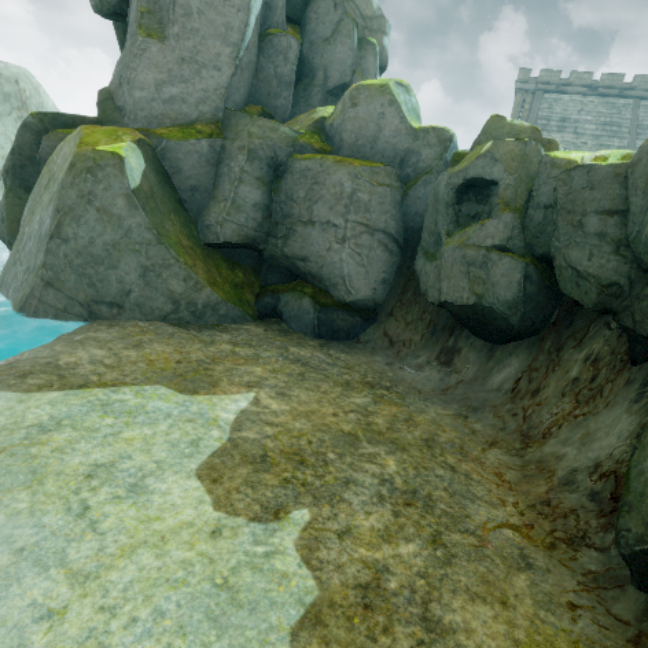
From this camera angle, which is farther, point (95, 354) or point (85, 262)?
point (85, 262)

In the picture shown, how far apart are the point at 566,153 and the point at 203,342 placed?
1055 cm

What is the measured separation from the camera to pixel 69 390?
8.74 metres

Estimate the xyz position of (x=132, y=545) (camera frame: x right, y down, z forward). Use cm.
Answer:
(-226, 263, 534)

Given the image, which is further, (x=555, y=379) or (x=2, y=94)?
(x=2, y=94)

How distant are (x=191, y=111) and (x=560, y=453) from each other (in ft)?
51.0

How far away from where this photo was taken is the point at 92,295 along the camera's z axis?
13249 mm

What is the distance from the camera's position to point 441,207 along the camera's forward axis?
503 inches

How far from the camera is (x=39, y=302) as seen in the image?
43.4 ft

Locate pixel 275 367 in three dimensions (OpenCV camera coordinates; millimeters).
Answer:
(-1268, 1138, 11658)

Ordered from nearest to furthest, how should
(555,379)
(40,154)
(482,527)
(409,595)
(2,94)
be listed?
(409,595) → (482,527) → (555,379) → (40,154) → (2,94)

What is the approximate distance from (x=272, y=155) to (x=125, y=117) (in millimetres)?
5135

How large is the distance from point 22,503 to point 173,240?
9.64 m

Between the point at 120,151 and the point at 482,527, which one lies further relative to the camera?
the point at 120,151

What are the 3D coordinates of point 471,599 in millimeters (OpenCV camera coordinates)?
(1785, 3316, 5286)

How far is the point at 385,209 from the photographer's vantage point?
46.9ft

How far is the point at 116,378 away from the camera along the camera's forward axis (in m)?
9.57

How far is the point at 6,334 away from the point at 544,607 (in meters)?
14.9

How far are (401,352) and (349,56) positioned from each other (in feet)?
47.2

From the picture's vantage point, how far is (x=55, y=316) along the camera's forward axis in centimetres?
1342

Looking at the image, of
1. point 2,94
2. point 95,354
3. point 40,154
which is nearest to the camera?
point 95,354

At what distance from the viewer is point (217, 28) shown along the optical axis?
1543cm

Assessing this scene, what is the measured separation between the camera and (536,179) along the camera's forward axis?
10440mm
